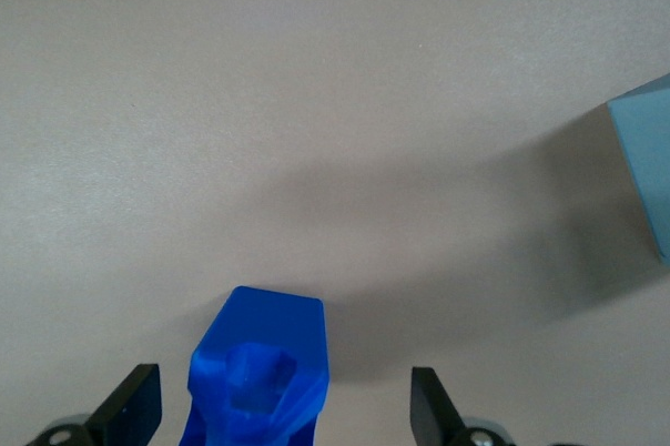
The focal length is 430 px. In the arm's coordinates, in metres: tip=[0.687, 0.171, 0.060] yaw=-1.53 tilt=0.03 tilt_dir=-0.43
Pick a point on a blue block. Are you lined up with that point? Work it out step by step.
Blue block: pixel (260, 373)
Where the gripper would land: (293, 366)
Offset right in the image ≈ -0.010 m
Offset up in the image ≈ 0.003 m
Image right, in the arm's axes = (cos(yaw), sin(yaw)) = (cos(-1.53), sin(-1.53)) = (0.041, -0.999)
Image up, in the arm's axes = (-sin(yaw), cos(yaw)) = (0.999, 0.041)
Move = offset right * image right + offset up * image up = -0.010 * (0.041, -0.999) + 0.003 * (0.999, 0.041) = (0.003, 0.010) m
New position = tip + move = (0.687, 0.171) + (0.003, 0.010) = (0.690, 0.181) m
Length of the move = sqrt(0.003^2 + 0.010^2) = 0.010 m
Lined up (within 0.02 m)? 0.010 < 0.02, so yes
